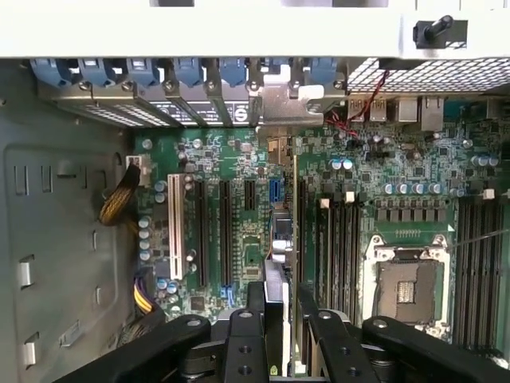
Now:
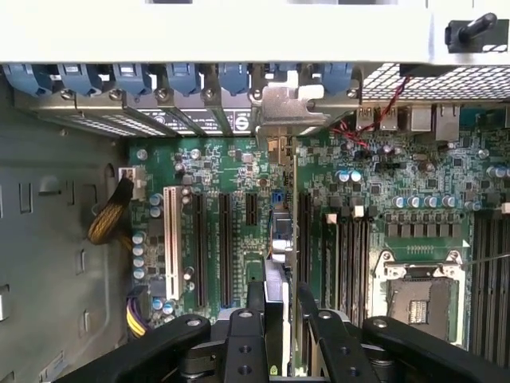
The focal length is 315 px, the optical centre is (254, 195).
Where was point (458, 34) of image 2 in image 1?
[424, 33]
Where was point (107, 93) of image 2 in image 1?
[120, 85]
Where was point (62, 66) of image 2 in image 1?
[82, 60]
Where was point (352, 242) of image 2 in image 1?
[344, 227]
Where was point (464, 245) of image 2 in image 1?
[450, 229]
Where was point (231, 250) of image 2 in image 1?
[231, 233]
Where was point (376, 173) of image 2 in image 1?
[367, 162]
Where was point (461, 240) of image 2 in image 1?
[446, 225]
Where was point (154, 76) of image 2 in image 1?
[161, 70]
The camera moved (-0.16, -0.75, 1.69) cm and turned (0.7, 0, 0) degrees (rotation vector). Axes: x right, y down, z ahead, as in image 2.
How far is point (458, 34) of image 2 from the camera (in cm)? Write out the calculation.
Match in image 1: (424, 33)
Lens distortion: small
Without the rotation = (424, 33) rotated by (-0.7, 0, 0) degrees = (423, 38)
Shift in x = 423 - 458 = -35 px
Pixels from centre = 423 - 254 = 169 px
Depth = (focal length * move right - pixels from centre * move ahead) / shift = (315 * (-0.16) - 169 * 1.69) / (-35) = (-50.4 - 285.61) / (-35) = -336.01 / (-35) = 9.6 cm
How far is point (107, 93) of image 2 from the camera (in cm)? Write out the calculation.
Match in image 1: (120, 85)
Lens distortion: small
Without the rotation = (120, 85) rotated by (-0.7, 0, 0) degrees = (121, 89)
Shift in x = 121 - 107 = 14 px
Pixels from centre = 121 - 254 = -133 px
Depth = (focal length * move right - pixels from centre * move ahead) / shift = (315 * (-0.16) - (-133) * 1.69) / 14 = (-50.4 - (-224.77)) / 14 = 174.37 / 14 = 12.5 cm
